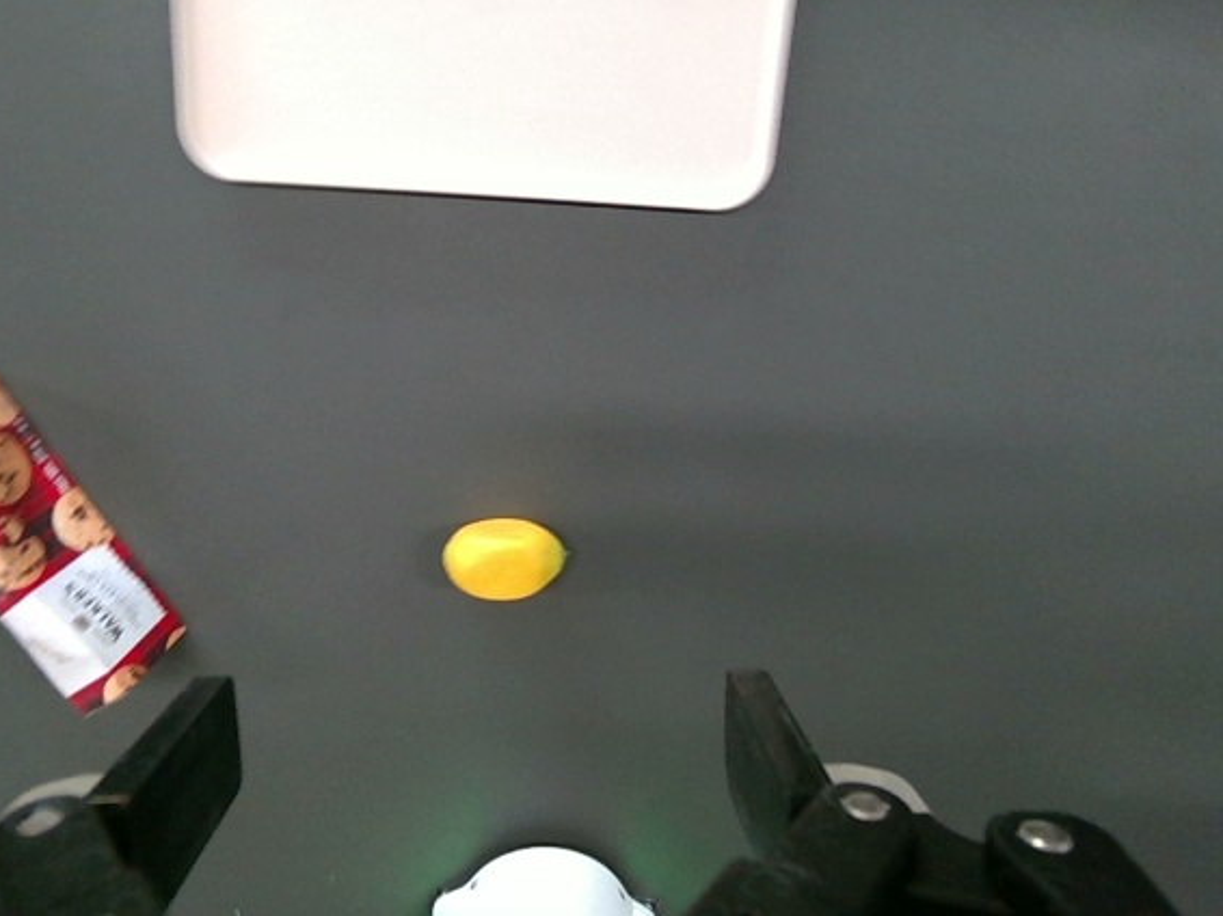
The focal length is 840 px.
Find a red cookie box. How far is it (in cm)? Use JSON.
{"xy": [14, 530], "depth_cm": 56.3}
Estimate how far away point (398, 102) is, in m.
0.54
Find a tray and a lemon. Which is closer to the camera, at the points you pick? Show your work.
Tray: at (487, 33), depth ≈ 52.6 cm
Lemon: at (506, 558), depth ≈ 58.0 cm
Depths: 52.6 < 58.0
Answer: tray
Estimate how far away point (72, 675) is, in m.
0.56
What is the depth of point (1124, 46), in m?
0.52
